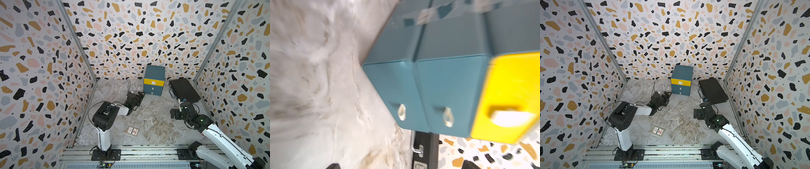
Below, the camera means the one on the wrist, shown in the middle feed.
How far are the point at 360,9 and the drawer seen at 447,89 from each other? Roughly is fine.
147 millimeters.
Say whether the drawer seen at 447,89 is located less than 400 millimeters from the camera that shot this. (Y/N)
Y.
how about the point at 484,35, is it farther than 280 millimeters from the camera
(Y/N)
N.
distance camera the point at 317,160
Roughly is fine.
112 millimeters.
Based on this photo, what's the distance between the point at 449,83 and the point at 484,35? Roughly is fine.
53 millimeters.
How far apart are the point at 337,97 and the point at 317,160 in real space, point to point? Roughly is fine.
60 millimeters.
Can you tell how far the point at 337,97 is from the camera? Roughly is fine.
135 millimeters.
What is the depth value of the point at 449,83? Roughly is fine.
143 millimeters.
